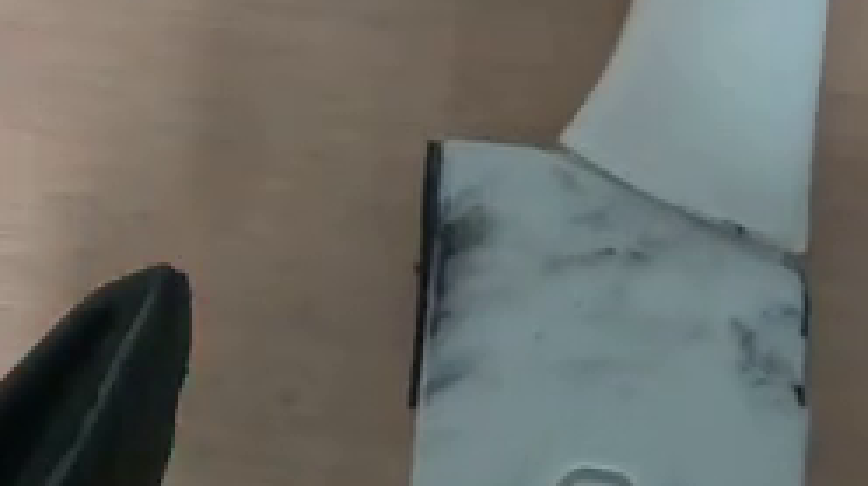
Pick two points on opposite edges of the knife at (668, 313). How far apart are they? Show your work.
Physical size ~ 4.0 cm
Endpoints: (420, 288), (806, 328)
Apparent size = sqrt((806 - 420)**2 + (328 - 288)**2) = 388 px
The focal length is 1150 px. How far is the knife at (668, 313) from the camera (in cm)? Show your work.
Distance from the camera = focal length * physical size / apparent size = 1150 * 4.0 / 388 = 11.9 cm
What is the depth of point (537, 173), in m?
0.119
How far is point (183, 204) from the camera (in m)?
0.144
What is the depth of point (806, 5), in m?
0.126
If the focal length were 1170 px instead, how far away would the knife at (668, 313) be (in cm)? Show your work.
Distance from the camera = focal length * physical size / apparent size = 1170 * 4.0 / 388 = 12.1 cm
